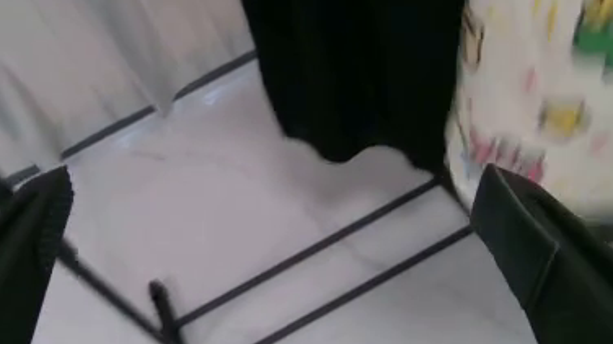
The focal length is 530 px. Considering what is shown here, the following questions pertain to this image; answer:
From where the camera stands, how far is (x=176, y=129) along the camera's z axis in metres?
1.57

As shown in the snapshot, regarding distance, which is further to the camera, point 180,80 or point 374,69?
point 180,80

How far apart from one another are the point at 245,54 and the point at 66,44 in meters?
0.54

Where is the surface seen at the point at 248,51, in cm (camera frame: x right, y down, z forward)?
(-18.3, -37.3, 165.5)

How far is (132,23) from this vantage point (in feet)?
4.61

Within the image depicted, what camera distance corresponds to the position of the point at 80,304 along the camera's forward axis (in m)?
1.25

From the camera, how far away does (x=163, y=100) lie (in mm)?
1577

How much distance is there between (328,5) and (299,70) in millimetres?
138

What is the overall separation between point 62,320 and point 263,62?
85.1 centimetres

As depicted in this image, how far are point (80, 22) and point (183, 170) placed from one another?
47.7 cm

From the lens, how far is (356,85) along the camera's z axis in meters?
0.84

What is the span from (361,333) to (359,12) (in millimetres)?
656

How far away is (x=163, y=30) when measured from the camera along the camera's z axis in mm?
1482

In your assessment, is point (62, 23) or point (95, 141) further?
point (95, 141)

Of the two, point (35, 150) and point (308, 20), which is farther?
point (35, 150)

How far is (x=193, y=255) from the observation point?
4.200 ft

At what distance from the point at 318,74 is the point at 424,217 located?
54.8cm

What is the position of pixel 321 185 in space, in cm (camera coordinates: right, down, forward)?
(3.5, 3.4, 134.3)

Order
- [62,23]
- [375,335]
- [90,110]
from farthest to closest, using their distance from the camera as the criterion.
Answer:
[90,110] > [62,23] > [375,335]

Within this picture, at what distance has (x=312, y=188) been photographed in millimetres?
1342

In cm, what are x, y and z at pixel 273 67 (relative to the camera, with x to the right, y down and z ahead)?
(-5.5, -16.6, 85.4)

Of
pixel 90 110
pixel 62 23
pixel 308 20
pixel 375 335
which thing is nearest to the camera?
pixel 308 20

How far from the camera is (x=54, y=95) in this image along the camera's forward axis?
1453 mm
